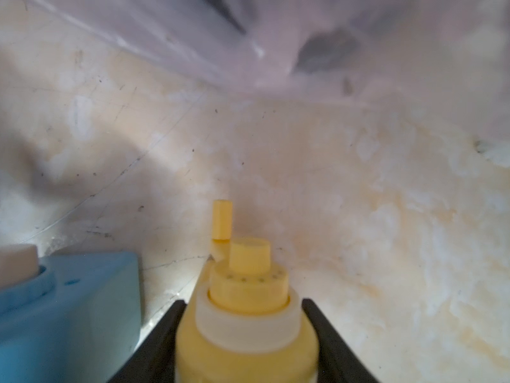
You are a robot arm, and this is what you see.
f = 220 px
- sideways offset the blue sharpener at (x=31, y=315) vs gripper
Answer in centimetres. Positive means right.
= -6.3
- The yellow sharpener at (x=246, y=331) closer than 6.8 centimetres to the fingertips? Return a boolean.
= True
